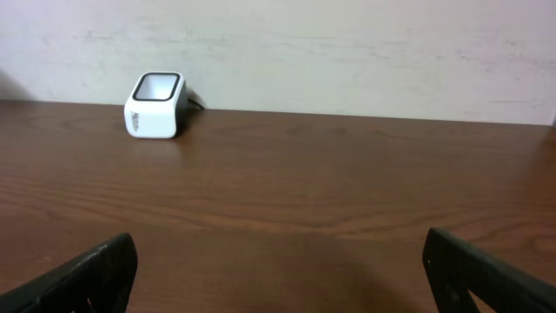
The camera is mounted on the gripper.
### Estimate the distance from the camera to pixel (128, 274). Tell me briefly.
Roughly 86 mm.

### Is pixel (400, 248) more in the foreground than pixel (212, 150)? True or false?
true

### What's the camera depth reading for pixel (413, 149)? Tell me briefly.
The camera is 488 mm from pixel (413, 149).

### Kindly provide the distance between pixel (332, 23) and pixel (400, 248). Tell me briefly.
I get 403 mm.

